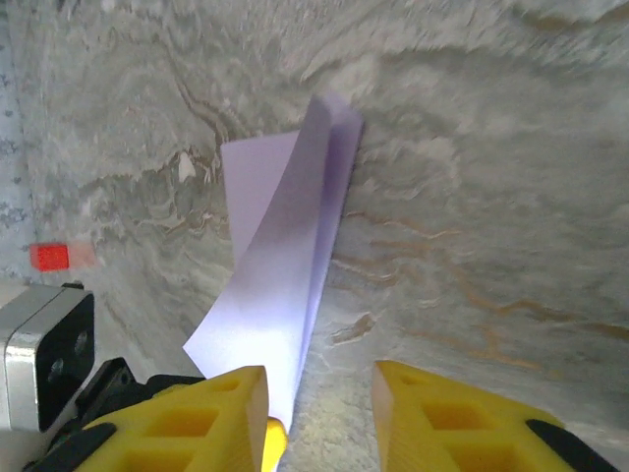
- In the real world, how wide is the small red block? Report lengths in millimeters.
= 46
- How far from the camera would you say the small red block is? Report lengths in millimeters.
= 461
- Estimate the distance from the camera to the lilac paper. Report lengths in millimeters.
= 140
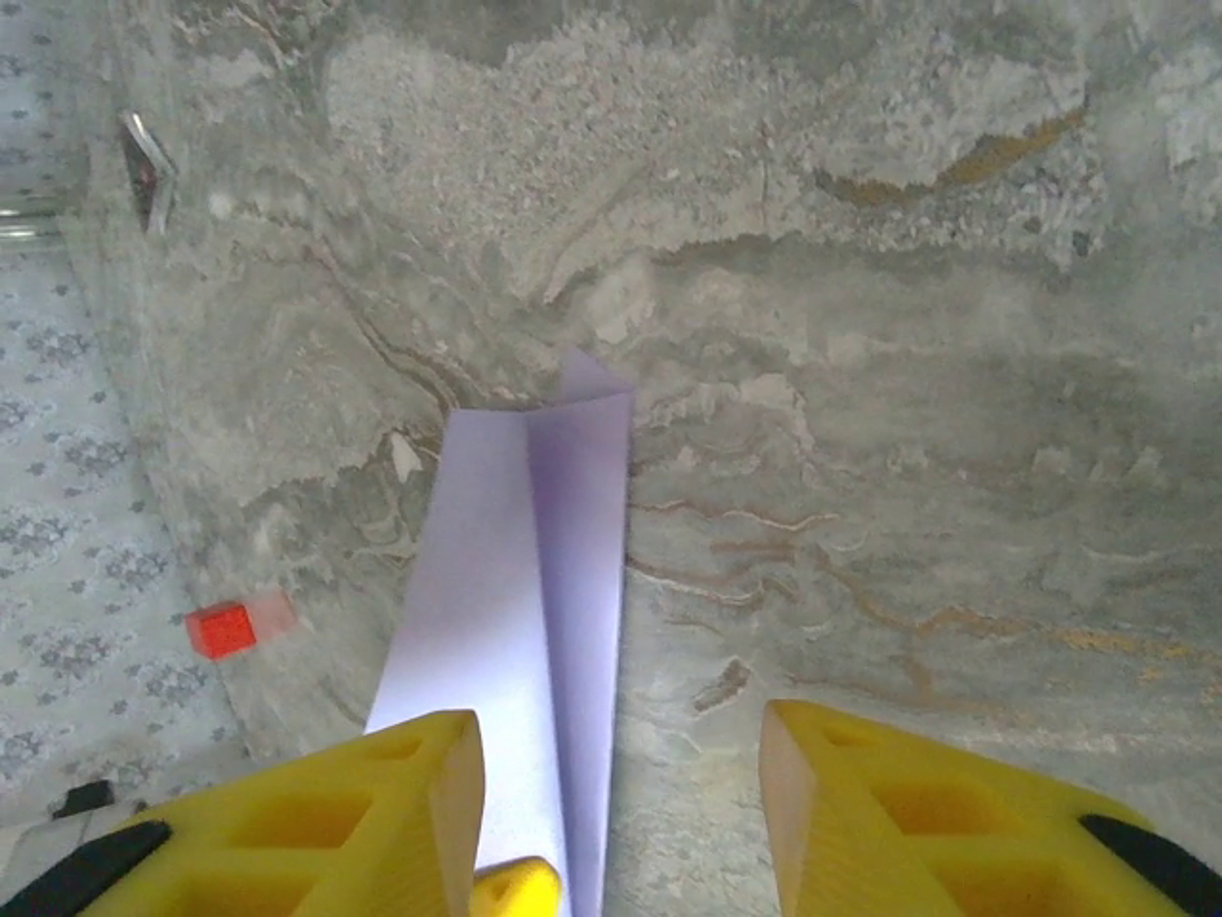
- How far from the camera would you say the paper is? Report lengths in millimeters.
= 226
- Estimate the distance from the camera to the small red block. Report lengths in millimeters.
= 516
